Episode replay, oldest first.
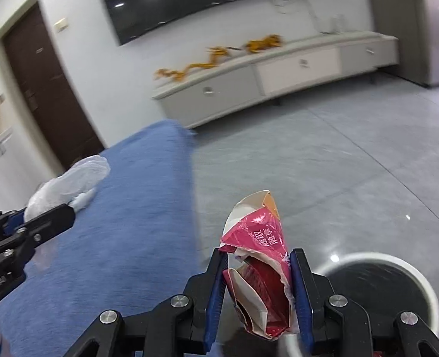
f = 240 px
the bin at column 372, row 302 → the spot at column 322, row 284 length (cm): 44.1
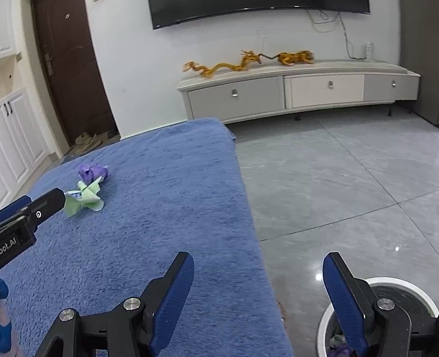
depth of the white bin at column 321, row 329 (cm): 31.0
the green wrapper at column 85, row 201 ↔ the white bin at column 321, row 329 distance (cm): 45.2
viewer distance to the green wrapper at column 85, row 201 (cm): 36.6
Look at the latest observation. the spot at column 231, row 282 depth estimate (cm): 21.7
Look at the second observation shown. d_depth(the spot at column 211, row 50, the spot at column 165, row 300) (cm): 138.7
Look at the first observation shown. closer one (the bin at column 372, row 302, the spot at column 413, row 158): bin at column 372, row 302
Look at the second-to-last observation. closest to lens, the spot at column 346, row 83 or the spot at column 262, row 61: spot at column 262, row 61
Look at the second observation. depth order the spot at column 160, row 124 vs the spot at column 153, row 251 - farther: spot at column 160, row 124
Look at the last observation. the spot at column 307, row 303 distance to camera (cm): 59.0
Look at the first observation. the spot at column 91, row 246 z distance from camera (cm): 29.5
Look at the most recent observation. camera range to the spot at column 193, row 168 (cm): 40.2
